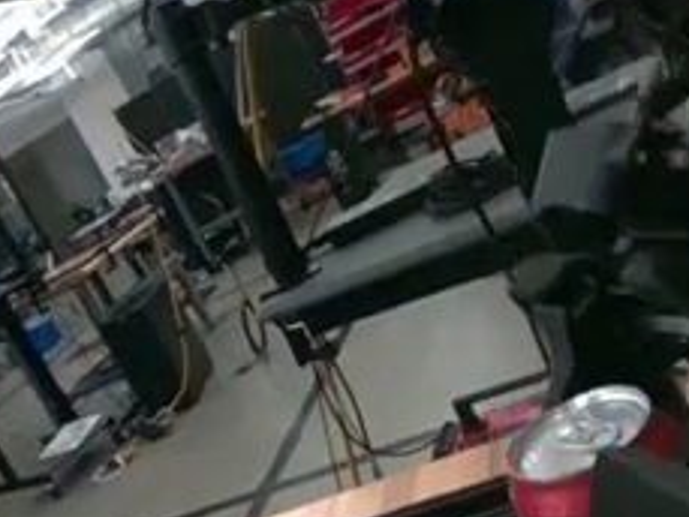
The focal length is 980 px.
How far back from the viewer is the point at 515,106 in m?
0.650

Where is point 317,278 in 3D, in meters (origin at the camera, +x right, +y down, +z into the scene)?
(-0.040, 0.026, 1.277)

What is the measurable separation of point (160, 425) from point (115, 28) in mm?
2189

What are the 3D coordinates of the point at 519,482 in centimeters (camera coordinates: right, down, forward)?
(6.0, 8.0, 35.7)

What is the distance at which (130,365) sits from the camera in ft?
15.084

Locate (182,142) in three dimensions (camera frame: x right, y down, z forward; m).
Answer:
(-0.909, -0.637, 5.359)

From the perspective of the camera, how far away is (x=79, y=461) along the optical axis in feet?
14.741

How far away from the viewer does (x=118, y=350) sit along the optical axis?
458.3cm

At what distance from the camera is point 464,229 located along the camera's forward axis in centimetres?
116.7

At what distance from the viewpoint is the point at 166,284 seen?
15.965 ft

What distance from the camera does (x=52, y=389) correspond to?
4720 millimetres

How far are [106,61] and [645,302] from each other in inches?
202.45

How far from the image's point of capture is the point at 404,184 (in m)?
1.378

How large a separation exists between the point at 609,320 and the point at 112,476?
406.6 cm

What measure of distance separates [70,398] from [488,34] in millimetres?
4668

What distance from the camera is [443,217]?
4.051ft
